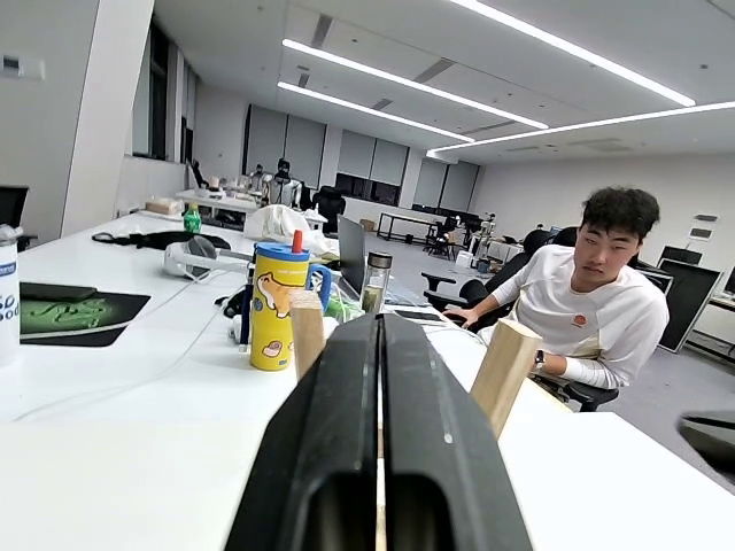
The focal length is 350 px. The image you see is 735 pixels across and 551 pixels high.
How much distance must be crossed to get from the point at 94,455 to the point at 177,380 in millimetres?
148

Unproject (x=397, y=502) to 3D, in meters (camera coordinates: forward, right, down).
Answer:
(0.051, 0.003, 0.030)

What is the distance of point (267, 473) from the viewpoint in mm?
55

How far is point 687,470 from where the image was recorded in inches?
20.24

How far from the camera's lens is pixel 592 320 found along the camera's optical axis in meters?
1.088

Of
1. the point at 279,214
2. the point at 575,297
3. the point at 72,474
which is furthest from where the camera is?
the point at 279,214

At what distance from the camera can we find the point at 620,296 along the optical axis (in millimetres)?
1047

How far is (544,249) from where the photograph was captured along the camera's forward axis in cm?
127.0

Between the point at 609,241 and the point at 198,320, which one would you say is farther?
the point at 609,241

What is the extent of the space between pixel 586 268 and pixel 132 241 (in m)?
1.338

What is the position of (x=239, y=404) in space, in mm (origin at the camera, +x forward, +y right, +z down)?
(460, -179, 137)

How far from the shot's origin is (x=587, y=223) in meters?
0.998

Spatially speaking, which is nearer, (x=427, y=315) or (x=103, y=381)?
(x=103, y=381)

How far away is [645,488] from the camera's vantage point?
0.459 metres

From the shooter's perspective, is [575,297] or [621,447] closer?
[621,447]

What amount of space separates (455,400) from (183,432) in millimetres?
423

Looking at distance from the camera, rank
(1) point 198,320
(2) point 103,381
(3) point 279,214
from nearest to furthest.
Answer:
(2) point 103,381 < (1) point 198,320 < (3) point 279,214

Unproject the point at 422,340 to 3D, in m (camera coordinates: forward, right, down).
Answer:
(0.080, 0.011, 0.009)

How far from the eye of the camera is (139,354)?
523 mm

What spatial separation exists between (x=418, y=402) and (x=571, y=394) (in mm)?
1198

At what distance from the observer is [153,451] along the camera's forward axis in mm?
359

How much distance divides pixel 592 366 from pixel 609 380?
0.215 ft

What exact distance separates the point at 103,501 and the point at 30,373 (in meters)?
0.248
